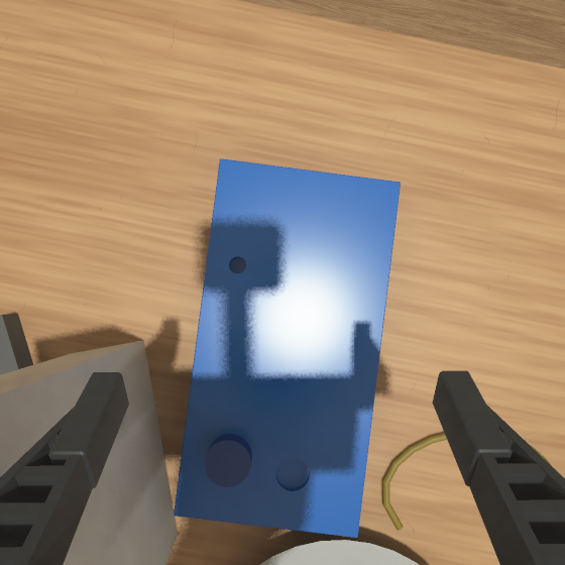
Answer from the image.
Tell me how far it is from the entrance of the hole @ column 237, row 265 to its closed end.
approximately 0.008 m
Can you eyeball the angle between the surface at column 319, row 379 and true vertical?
approximately 90°
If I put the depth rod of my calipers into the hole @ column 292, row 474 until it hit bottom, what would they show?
approximately 0.004 m
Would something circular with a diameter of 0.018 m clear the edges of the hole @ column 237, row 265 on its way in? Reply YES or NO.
NO
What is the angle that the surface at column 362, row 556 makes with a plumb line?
approximately 70°
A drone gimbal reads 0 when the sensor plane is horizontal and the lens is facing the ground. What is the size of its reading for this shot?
approximately 1°
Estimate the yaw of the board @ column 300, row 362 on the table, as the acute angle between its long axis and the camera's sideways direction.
approximately 83°
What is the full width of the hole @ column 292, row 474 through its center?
approximately 0.018 m
